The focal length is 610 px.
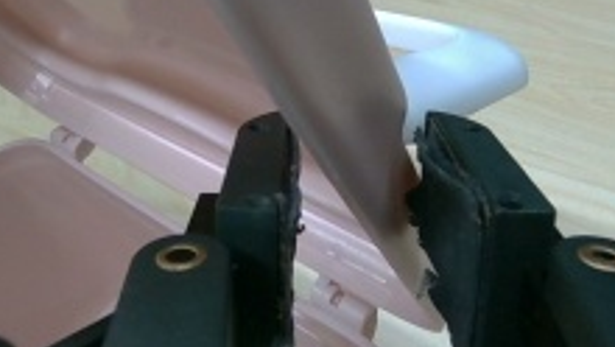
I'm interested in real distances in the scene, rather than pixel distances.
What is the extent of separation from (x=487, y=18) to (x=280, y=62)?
40.8cm

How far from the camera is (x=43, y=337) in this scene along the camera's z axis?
0.314 meters

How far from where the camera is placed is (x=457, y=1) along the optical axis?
1.518ft

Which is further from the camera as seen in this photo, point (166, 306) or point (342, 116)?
point (342, 116)

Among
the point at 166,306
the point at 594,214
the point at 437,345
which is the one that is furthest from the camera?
the point at 594,214

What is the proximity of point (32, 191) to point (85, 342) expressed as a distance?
230 millimetres

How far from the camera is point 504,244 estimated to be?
73 millimetres

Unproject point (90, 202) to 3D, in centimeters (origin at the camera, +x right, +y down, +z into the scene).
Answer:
(-9.5, 1.3, 26.9)

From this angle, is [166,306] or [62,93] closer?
[166,306]

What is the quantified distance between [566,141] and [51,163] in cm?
28.0

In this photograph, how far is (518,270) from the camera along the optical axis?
0.074m

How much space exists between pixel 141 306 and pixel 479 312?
41mm

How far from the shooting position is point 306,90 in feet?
0.248

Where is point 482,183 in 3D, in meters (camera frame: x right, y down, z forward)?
(0.022, 0.001, 0.079)

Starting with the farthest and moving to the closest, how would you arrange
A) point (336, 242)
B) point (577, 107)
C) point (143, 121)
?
point (577, 107) → point (143, 121) → point (336, 242)

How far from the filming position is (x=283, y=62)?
72 millimetres

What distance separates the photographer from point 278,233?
2.97 inches

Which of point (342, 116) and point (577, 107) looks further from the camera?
point (577, 107)

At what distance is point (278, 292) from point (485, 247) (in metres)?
0.026

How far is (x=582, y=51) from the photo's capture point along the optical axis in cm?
40.0

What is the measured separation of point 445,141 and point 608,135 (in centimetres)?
30.4

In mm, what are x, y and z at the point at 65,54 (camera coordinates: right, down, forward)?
(-93, -46, 231)

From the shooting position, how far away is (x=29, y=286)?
29.8 cm
